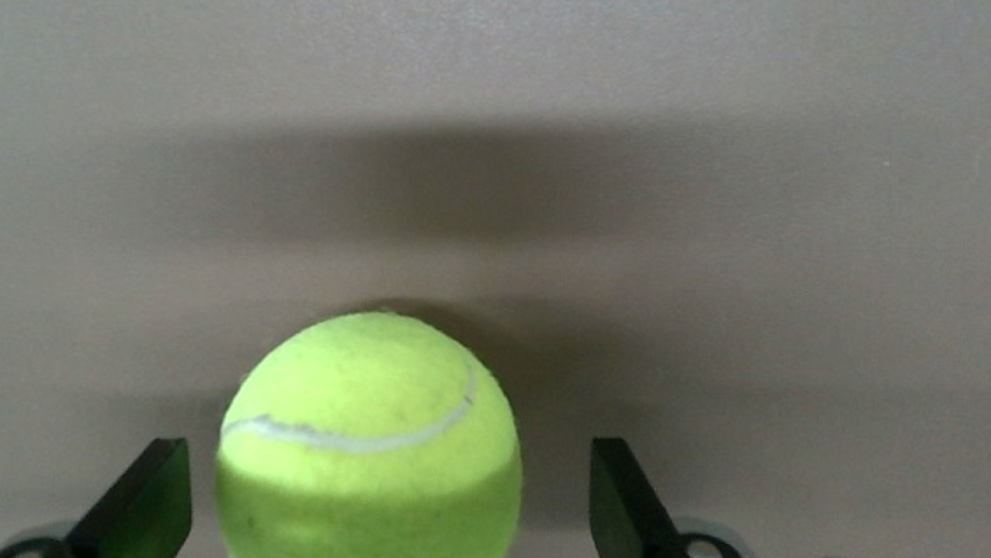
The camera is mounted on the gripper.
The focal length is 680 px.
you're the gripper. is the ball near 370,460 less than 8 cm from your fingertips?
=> yes
